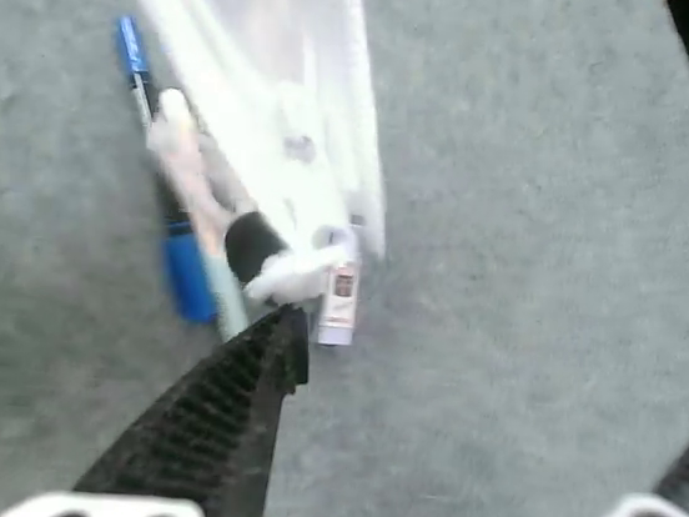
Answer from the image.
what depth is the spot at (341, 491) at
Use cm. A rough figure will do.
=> 29 cm
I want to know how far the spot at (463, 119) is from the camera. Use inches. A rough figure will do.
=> 13 in
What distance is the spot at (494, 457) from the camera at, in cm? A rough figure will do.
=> 32 cm
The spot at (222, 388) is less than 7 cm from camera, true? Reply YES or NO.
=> NO
